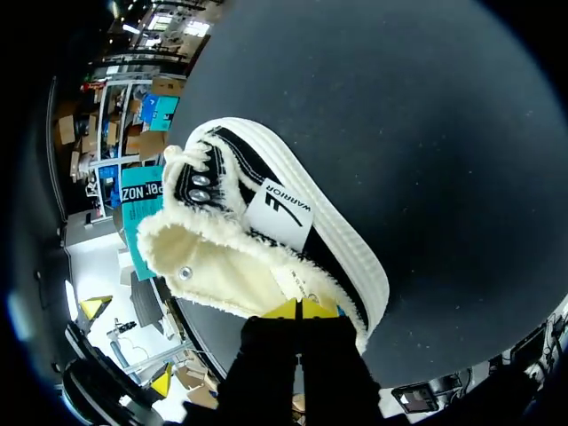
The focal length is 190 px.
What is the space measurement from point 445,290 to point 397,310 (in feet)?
0.13

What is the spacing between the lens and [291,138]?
0.481 feet

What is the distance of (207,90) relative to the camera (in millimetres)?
231

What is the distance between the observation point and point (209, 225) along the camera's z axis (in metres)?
0.07

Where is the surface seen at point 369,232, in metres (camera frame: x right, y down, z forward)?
(0.050, 0.004, 0.120)

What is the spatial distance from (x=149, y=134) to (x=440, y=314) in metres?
1.99

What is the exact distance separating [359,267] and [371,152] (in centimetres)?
7.4

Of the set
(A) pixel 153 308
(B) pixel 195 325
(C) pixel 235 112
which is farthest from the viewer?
(A) pixel 153 308

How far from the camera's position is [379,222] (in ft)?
0.38

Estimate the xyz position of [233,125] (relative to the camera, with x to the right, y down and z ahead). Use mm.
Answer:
(-57, -92, 145)

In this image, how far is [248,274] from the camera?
133 millimetres

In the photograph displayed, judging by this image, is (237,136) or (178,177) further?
(237,136)

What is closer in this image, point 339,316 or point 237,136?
point 339,316

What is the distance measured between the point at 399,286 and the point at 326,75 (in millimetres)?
169

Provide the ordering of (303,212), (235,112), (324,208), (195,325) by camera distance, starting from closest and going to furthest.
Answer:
(303,212) < (324,208) < (235,112) < (195,325)

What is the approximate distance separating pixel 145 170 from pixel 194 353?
1.25 m

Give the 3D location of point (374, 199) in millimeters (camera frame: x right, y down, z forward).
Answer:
(51, -18, 114)

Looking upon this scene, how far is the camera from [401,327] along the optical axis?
0.11 m

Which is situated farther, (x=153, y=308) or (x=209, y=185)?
(x=153, y=308)

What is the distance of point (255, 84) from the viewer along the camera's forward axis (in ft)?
0.53

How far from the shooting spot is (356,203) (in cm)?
12.3

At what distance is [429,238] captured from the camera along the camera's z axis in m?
0.09

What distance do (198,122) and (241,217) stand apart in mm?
289
